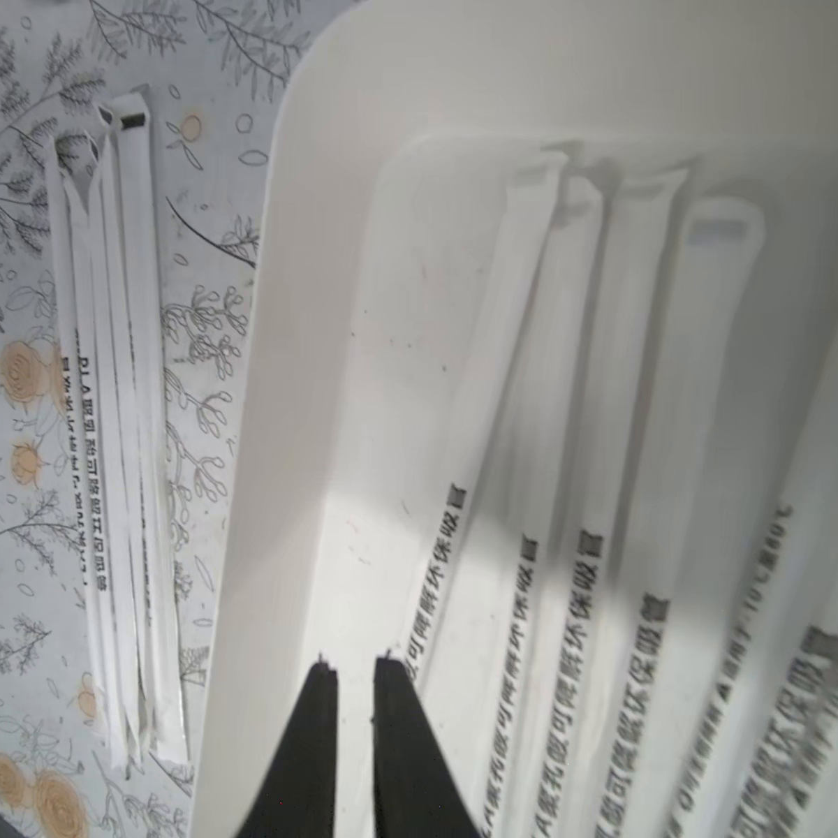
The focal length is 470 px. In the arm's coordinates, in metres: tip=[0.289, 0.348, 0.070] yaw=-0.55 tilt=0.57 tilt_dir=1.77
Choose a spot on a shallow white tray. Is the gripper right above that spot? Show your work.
Shallow white tray: at (787, 85)
Spot straight below the gripper: (425, 590)
Error right in the image ≈ 0.074 m
Error up in the image ≈ 0.110 m
Image right, in the arm's axes = (cos(yaw), sin(yaw)) = (cos(-0.55), sin(-0.55)) = (0.853, -0.523)
Image up, in the arm's axes = (-sin(yaw), cos(yaw)) = (0.523, 0.853)
Move = error right × image right + error up × image up = 0.074 × (0.853, -0.523) + 0.110 × (0.523, 0.853) = (0.121, 0.055) m
New position = tip + move = (0.289, 0.348) + (0.121, 0.055) = (0.410, 0.403) m
Distance to move = √(0.121² + 0.055²) = 0.133 m
Lined up (within 0.02 m)? 0.133 ≥ 0.02, so no
